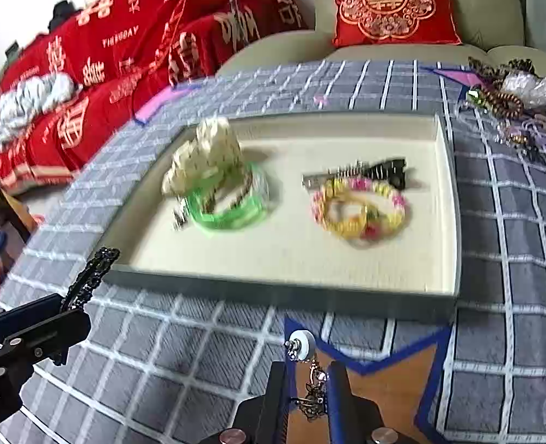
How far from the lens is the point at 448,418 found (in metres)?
0.139

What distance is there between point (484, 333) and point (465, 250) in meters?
0.067

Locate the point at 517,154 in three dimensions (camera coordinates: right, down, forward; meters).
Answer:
(0.244, -0.083, 0.273)

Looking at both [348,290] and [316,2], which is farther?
[316,2]

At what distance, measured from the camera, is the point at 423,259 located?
21.5cm

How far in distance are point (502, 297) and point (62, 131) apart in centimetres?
176.2

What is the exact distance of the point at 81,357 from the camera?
0.775 ft

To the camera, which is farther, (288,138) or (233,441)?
(288,138)

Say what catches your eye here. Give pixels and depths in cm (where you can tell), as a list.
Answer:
- thin earring [302, 344]: 12.4 cm
- green bangle [227, 206]

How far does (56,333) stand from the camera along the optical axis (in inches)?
5.71

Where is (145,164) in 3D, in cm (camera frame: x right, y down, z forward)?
(-17.4, -8.4, 43.2)

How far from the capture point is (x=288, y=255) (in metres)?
0.246

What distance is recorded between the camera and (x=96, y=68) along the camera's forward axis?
169.2 cm

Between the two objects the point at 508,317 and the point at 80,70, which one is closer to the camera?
the point at 508,317

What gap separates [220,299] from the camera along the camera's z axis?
0.768 feet

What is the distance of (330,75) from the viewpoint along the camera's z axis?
488 mm

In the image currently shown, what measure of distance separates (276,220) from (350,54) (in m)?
0.836

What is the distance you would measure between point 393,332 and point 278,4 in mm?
1633
